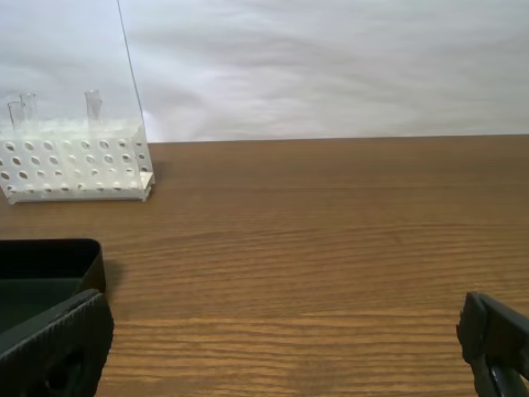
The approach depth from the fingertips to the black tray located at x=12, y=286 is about 184 millimeters.
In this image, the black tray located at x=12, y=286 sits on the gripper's left.
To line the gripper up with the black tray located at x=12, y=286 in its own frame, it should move 262 millimeters to the left and 158 millimeters down.
